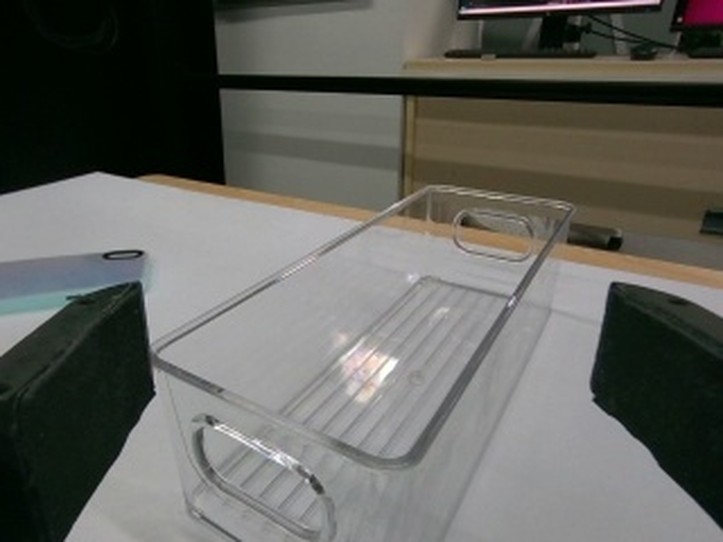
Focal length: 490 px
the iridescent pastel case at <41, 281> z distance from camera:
0.3m
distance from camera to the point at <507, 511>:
0.2m
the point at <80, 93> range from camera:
1.4m
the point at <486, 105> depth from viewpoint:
1.4m
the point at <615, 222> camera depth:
1.4m
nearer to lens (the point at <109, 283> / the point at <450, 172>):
The point at <109, 283>
